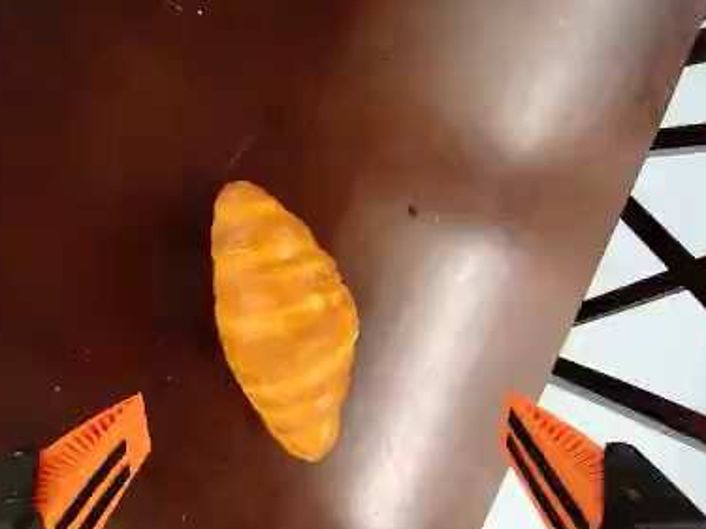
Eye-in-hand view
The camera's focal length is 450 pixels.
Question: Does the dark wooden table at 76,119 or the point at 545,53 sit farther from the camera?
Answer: The point at 545,53.

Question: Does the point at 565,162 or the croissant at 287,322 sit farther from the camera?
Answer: The point at 565,162.

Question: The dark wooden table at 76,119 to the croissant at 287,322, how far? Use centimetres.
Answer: Around 12.8 centimetres.

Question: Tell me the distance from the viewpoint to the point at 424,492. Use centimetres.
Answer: 28.7 centimetres.

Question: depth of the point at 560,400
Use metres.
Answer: That's 1.341 metres.

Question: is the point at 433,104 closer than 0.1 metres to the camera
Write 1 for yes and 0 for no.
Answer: 0

